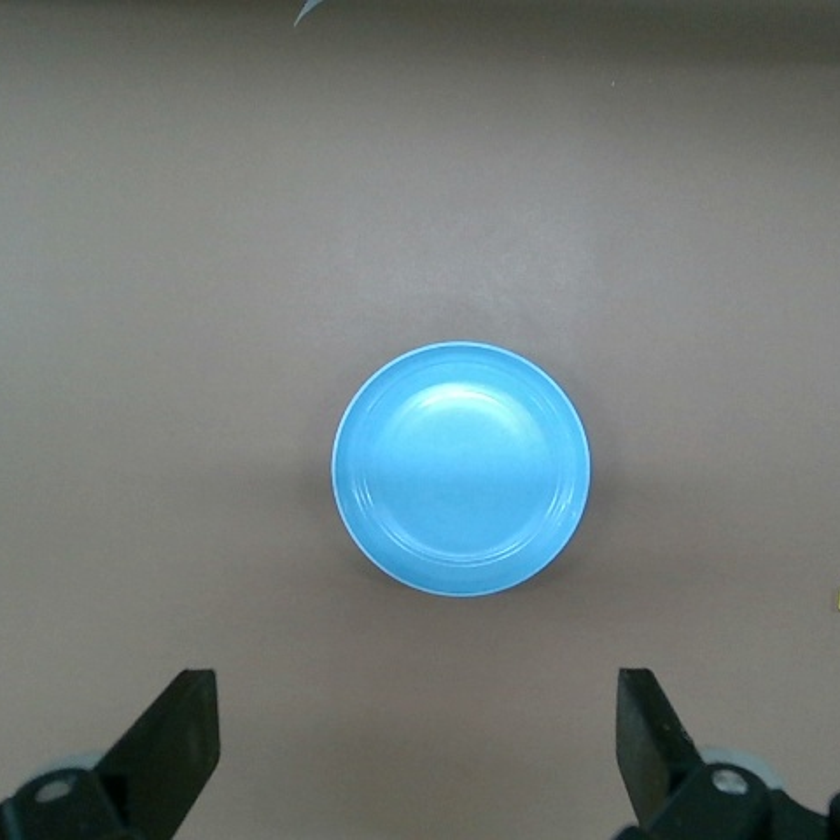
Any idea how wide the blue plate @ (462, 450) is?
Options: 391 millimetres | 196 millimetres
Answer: 196 millimetres
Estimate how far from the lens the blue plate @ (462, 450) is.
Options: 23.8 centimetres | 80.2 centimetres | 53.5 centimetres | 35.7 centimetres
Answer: 53.5 centimetres
